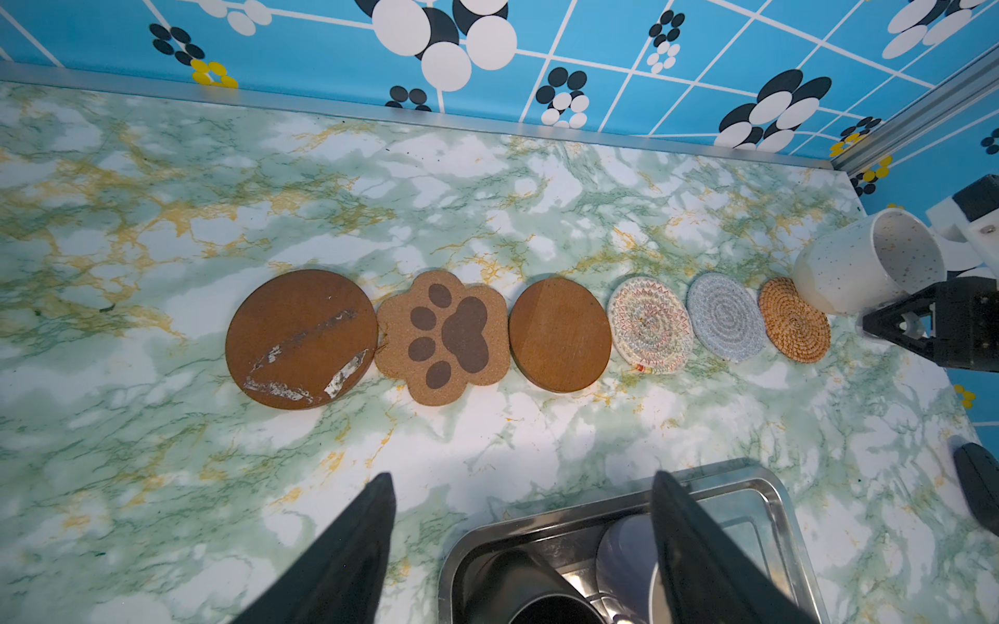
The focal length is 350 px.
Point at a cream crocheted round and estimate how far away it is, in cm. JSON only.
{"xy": [651, 325], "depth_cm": 39.1}
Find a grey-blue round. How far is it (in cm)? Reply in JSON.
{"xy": [724, 315], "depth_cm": 42.3}
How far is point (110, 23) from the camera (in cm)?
31.6
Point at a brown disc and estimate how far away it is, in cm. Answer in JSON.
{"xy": [300, 338], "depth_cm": 29.2}
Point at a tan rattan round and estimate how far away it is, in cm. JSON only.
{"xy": [794, 327], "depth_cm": 45.2}
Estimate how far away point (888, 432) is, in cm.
43.8
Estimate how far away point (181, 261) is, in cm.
29.3
